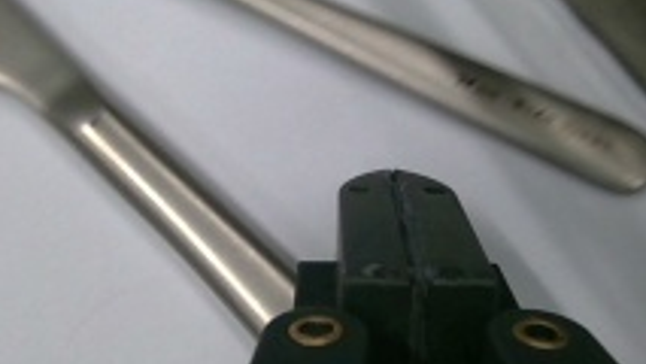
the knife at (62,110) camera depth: 124mm
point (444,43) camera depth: 125mm
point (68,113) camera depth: 124mm
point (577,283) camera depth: 110mm
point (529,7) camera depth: 127mm
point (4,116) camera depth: 126mm
